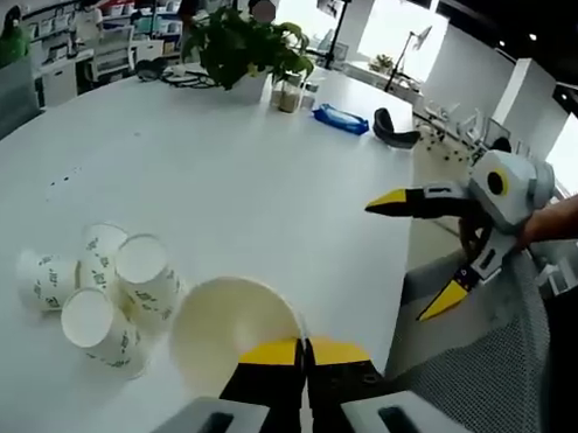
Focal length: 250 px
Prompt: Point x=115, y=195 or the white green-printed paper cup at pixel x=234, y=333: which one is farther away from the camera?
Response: point x=115, y=195

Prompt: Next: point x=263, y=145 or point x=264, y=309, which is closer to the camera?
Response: point x=264, y=309

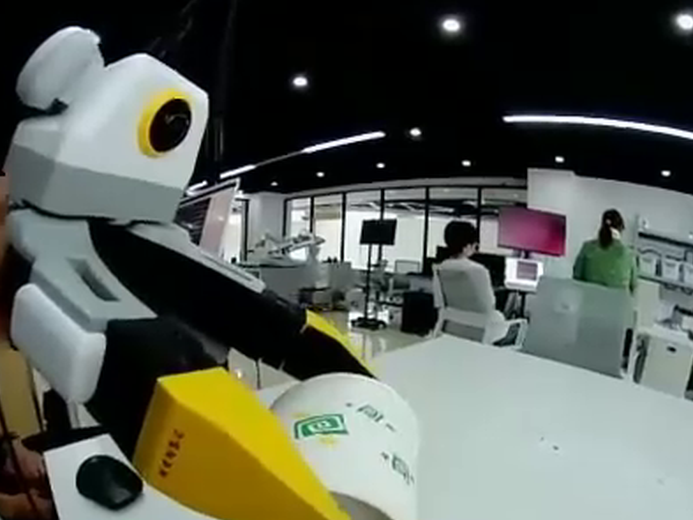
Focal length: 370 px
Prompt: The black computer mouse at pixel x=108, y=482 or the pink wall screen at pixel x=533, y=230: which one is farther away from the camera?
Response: the pink wall screen

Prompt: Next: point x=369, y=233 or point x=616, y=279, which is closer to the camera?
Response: point x=616, y=279

